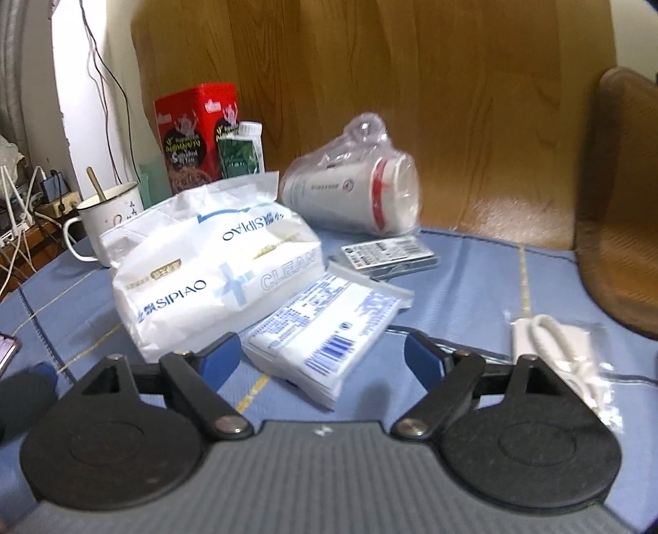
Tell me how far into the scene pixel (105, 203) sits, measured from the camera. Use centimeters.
28.4

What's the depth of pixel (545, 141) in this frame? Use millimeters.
271

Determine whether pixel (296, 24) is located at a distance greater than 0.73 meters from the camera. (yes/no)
no

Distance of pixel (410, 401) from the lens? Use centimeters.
15.3

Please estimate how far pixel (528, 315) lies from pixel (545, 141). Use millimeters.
228

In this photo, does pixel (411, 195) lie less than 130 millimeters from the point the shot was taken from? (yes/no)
no

